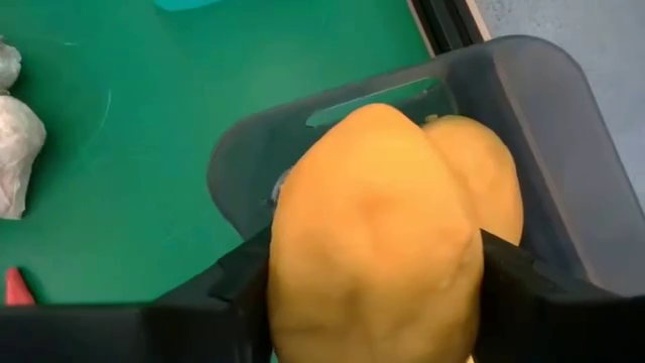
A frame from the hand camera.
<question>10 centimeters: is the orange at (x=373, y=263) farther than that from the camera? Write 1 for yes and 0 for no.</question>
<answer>0</answer>
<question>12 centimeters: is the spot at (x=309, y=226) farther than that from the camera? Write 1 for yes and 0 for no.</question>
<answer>0</answer>
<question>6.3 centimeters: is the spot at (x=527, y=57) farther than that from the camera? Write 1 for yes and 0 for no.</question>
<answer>1</answer>
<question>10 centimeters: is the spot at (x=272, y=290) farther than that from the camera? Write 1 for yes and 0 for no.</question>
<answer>0</answer>
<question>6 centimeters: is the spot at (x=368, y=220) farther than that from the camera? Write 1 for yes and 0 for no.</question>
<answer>1</answer>
